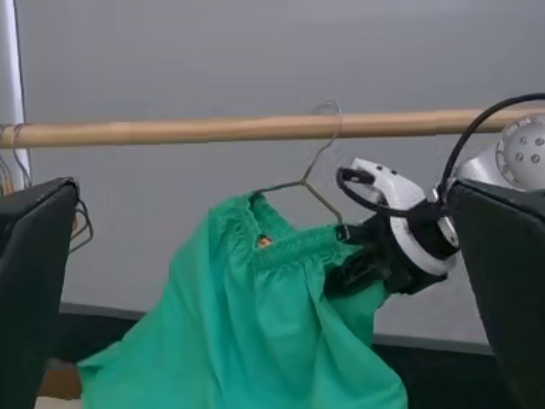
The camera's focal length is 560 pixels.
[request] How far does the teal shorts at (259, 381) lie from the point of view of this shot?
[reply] ~54.6 centimetres
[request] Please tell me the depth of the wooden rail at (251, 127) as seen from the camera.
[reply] ~56.5 centimetres
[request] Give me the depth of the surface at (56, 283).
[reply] ~8.7 centimetres
